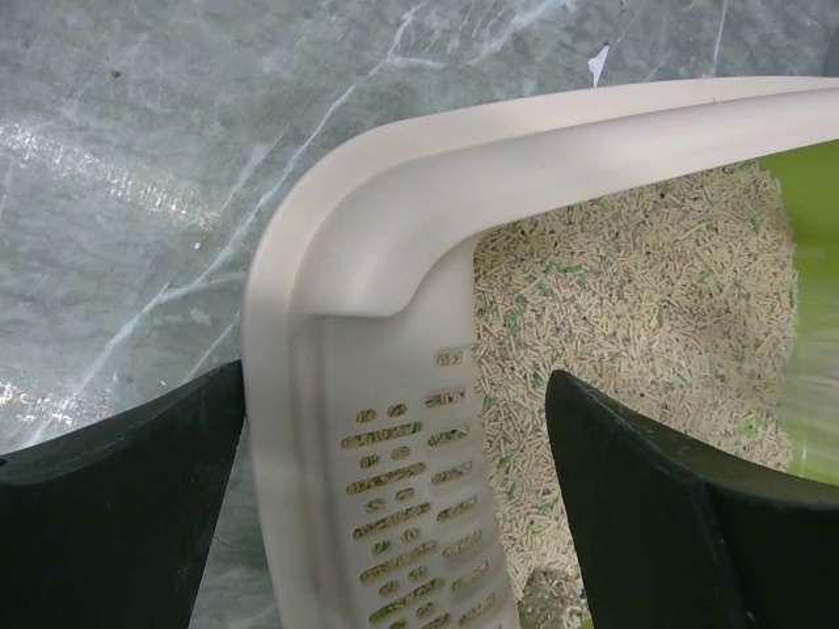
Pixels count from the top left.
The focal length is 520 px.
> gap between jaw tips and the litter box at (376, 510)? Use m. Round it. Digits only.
0.04
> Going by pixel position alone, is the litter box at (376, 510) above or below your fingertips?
below
